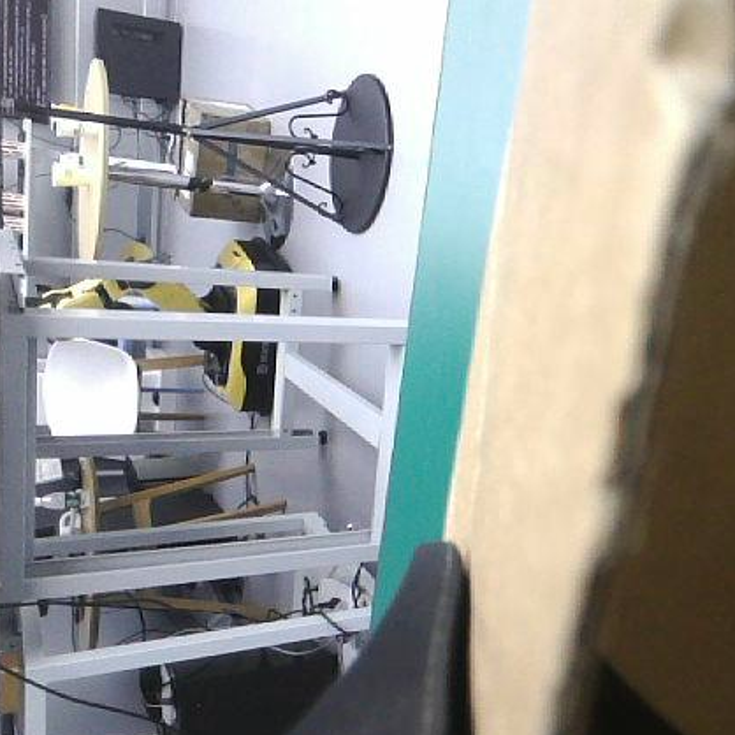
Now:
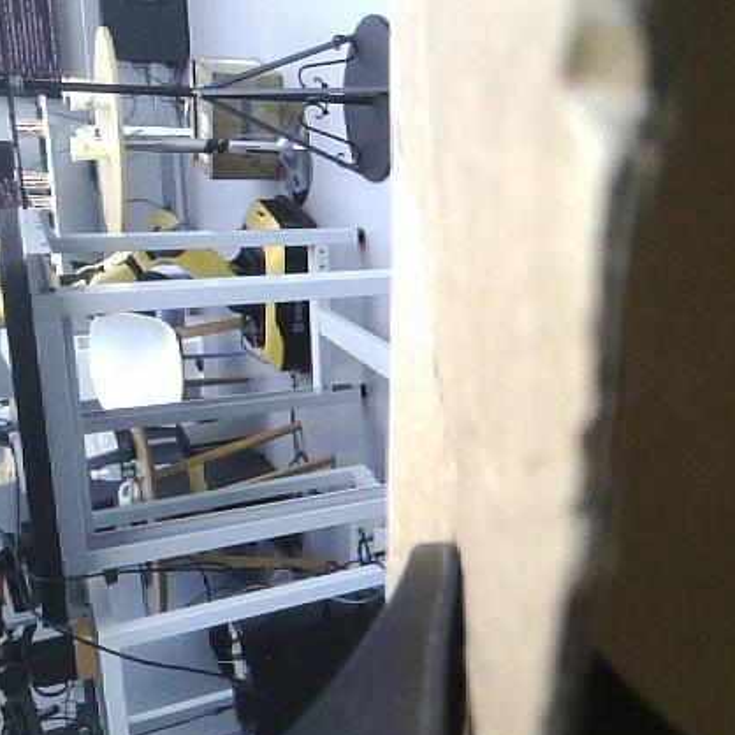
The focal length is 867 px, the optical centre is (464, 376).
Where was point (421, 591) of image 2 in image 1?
on the gripper
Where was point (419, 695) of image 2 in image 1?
on the gripper
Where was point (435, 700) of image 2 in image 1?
on the gripper
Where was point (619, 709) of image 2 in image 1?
on the gripper
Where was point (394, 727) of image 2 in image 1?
on the gripper
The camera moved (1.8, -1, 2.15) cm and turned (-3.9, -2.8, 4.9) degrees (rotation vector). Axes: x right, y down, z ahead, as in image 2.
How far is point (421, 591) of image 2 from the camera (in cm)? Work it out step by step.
Match in image 1: it moves with the camera, so can't triangulate
Depth ≈ 10.0 cm
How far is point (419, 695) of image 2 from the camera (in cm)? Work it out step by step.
Match in image 1: it moves with the camera, so can't triangulate
Depth ≈ 7.9 cm
